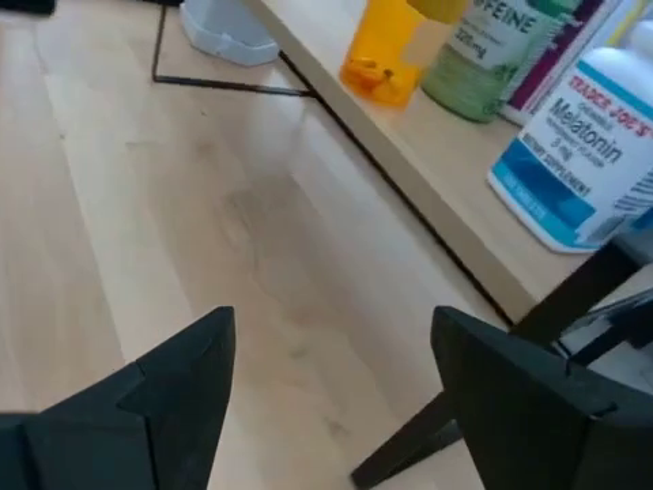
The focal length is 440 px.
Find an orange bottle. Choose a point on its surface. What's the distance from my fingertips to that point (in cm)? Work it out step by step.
Where the fingertips would meet: at (332, 324), depth: about 10.9 cm
Orange bottle: at (380, 72), depth: about 20.5 cm
Ahead = object depth - fingertip depth = 20.5 - 10.9 = 9.6 cm
Right of the fingertips: about 3.2 cm
Down from the fingertips: about -10.1 cm
Distance = sqrt(ahead^2 + right^2 + down^2) = sqrt(9.6^2 + 3.2^2 + (-10.1)^2) = 14.3 cm
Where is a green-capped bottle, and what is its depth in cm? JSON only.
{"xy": [508, 29], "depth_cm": 20.9}
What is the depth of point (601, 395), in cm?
6.2
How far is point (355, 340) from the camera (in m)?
0.30
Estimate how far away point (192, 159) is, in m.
0.38
